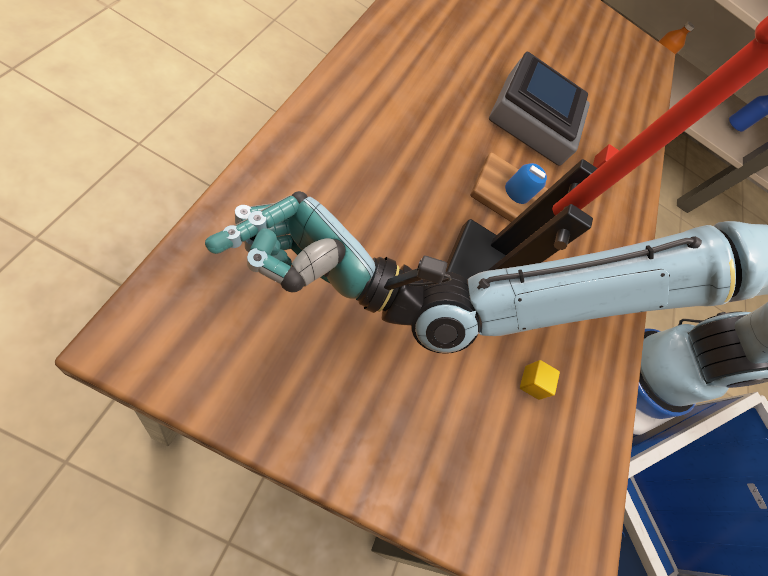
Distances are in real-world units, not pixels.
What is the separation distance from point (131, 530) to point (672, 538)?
1516 millimetres

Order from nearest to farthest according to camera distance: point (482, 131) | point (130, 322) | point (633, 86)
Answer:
point (130, 322)
point (482, 131)
point (633, 86)

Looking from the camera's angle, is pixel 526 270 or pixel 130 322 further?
pixel 130 322

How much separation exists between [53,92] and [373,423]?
1.622 m

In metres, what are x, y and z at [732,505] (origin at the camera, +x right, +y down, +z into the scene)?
(0.918, 0.573, 1.217)

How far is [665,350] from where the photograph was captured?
3.173 feet

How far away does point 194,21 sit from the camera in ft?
6.092

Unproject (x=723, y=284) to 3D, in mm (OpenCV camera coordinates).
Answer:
(335, -3, 455)

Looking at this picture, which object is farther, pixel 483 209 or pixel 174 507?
pixel 174 507

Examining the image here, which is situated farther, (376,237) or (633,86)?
(633,86)

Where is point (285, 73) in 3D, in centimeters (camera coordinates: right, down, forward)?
(-40.9, -89.0, 191.7)

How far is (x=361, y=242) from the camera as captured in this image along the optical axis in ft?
2.432

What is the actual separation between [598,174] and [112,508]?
1285mm

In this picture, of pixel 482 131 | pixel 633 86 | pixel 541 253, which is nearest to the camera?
pixel 541 253

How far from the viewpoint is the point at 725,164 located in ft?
9.629

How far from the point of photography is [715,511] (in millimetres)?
1257

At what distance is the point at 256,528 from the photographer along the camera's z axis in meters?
1.225

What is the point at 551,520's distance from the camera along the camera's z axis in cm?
66.4

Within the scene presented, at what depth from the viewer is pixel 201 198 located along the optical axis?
2.211ft

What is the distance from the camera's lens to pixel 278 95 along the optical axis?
1.856 meters

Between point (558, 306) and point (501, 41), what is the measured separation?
2.904ft

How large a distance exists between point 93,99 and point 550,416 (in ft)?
5.628

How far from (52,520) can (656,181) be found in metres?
1.647
